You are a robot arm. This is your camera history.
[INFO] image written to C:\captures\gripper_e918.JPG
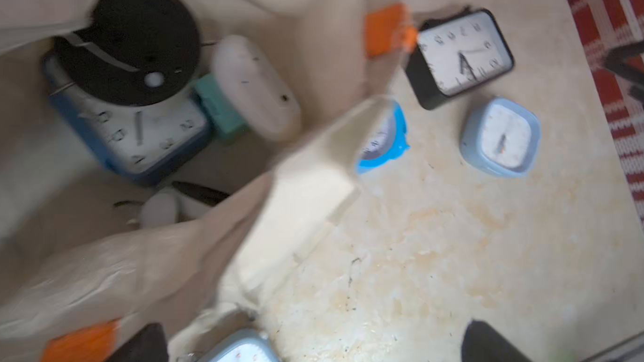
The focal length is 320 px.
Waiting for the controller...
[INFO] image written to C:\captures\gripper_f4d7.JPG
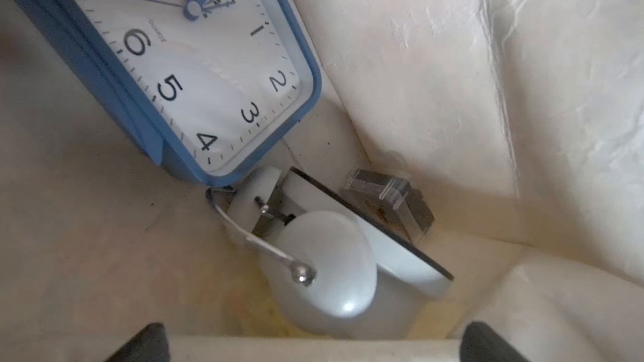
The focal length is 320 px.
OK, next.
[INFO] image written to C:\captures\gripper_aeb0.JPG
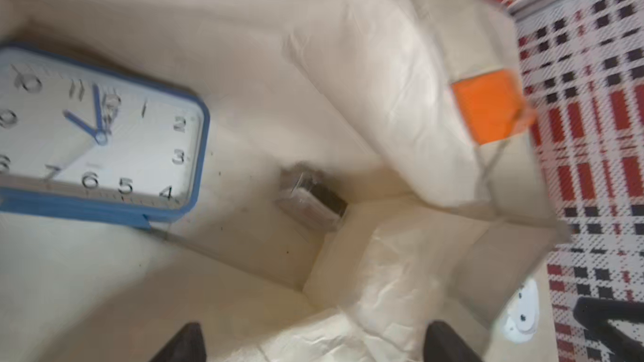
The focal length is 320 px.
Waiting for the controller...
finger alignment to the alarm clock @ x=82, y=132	Left by 17.0 centimeters / up by 0.2 centimeters.
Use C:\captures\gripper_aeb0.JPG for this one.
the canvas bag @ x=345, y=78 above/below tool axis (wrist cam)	Up by 4.0 centimeters.
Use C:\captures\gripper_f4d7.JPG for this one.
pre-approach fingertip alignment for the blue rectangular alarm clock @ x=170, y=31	Left by 6.8 centimeters / up by 7.2 centimeters.
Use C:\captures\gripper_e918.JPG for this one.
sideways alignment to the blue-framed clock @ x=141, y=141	Left by 17.3 centimeters.
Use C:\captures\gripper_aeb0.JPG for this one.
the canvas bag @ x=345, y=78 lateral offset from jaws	Right by 2.1 centimeters.
